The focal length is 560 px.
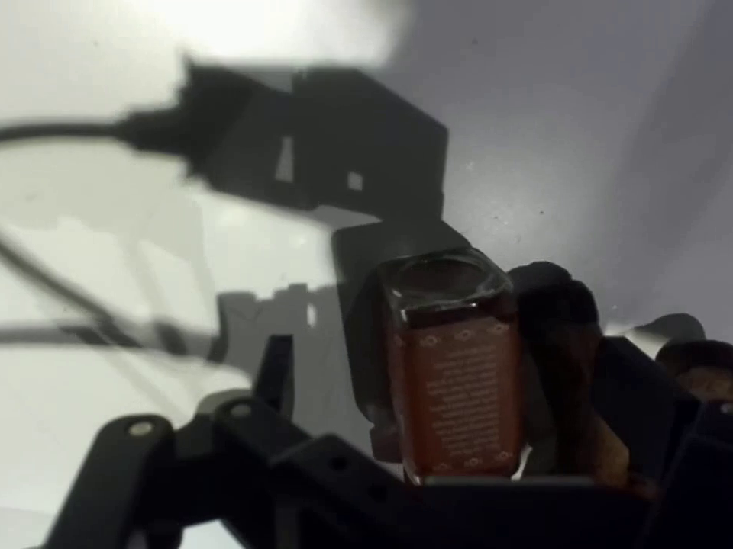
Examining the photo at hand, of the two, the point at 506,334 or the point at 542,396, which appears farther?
the point at 542,396

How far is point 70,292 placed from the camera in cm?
20.8

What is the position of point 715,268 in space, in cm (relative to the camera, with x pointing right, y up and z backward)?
(14.8, 0.3, -24.6)

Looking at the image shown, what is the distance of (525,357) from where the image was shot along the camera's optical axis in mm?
223

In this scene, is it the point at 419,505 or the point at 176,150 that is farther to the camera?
the point at 176,150

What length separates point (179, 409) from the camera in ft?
0.773

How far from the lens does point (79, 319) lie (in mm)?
212

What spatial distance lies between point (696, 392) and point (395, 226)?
0.133 meters

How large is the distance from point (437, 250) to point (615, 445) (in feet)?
0.308

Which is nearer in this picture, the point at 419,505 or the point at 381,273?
the point at 419,505

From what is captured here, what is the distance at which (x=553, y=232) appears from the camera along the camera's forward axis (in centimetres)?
22.8

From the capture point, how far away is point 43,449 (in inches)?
9.18

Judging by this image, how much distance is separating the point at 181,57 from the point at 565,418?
0.183m

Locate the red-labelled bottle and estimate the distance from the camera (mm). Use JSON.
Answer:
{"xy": [455, 396], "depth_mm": 196}

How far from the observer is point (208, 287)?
0.215 metres

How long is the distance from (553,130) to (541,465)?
0.128 metres

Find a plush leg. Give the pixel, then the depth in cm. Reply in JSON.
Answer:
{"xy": [568, 348], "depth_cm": 20.7}

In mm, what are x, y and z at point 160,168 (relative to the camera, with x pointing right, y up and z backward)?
(-73, 38, -195)

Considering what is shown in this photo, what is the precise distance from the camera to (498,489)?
3.80 inches
